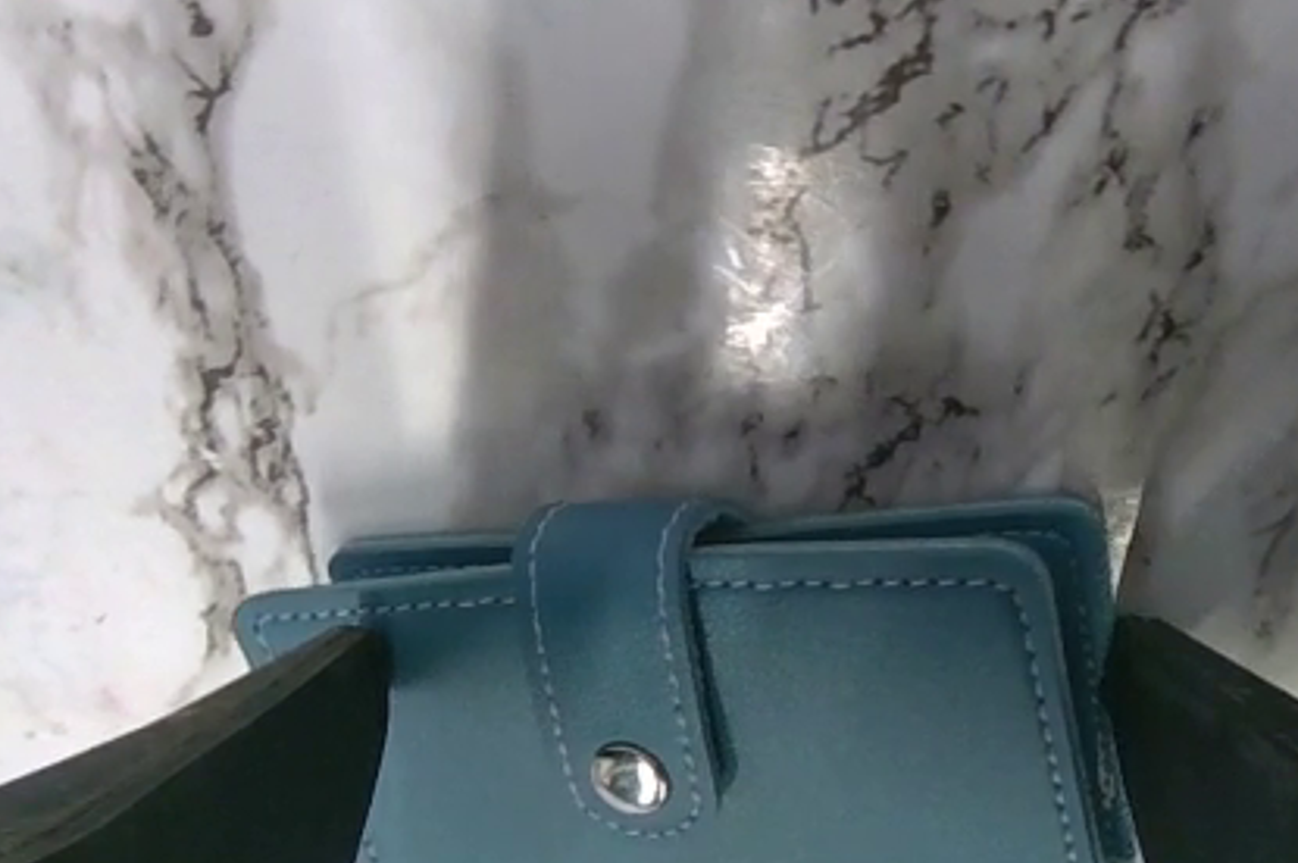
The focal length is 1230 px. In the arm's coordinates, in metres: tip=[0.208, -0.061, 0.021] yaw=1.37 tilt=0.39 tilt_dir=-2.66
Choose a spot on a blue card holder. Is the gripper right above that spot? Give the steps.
Blue card holder: pixel (720, 751)
Spot straight below the gripper: (746, 647)
Gap right in the picture: about 0.000 m
Gap up in the picture: about -0.006 m
Picture right, in the arm's axes = (cos(yaw), sin(yaw)) = (cos(1.37), sin(1.37)) = (0.199, 0.980)
Picture up, in the arm's axes = (-sin(yaw), cos(yaw)) = (-0.980, 0.199)
Move = gap right * picture right + gap up * picture up = 0.000 * (0.199, 0.980) + (-0.006) * (-0.980, 0.199) = (0.006, -0.001) m
Goal = tip + move = (0.208, -0.061) + (0.006, -0.001) = (0.214, -0.062) m
Length of the move = sqrt(0.006^2 + (-0.001)^2) = 0.006 m
Lined up (within 0.02 m)? 0.006 < 0.02, so yes
